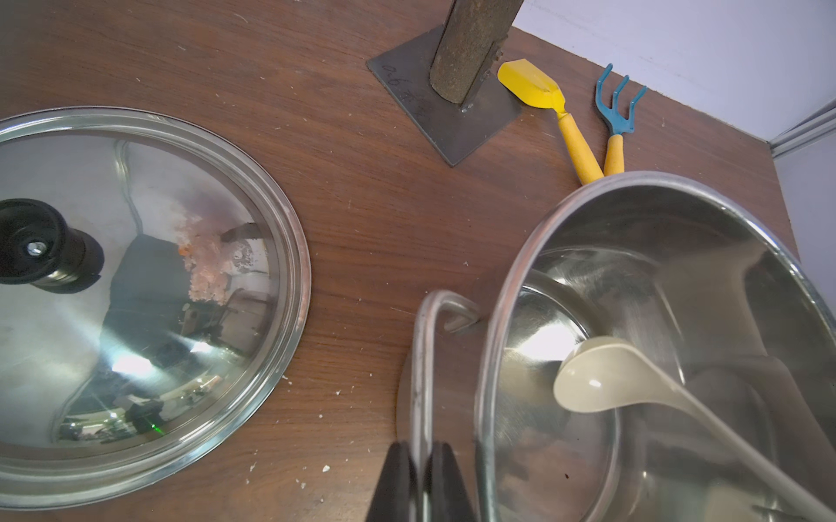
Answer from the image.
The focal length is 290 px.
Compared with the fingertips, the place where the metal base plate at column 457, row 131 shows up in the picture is higher.
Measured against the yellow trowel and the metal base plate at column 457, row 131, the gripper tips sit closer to the metal base plate.
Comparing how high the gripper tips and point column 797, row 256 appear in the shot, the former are lower.
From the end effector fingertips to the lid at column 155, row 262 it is 248mm.
